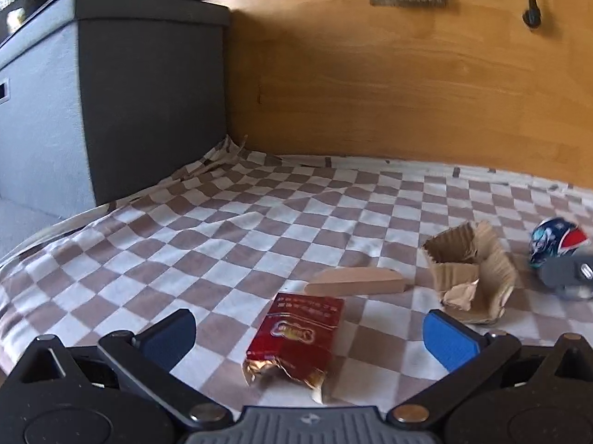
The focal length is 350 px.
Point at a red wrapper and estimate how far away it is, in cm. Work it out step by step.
Pixel: (299, 336)
Endpoints: (256, 332), (333, 351)
Size in pixels = sqrt((333 - 256)**2 + (351 - 332)**2) = 79 px
True size ~ 5.3 cm
Distance from the camera = focal length * true size / size in pixels = 350 * 5.3 / 79 = 23.5 cm
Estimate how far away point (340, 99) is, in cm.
61.2
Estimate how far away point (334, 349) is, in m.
0.243
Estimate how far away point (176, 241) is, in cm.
39.5
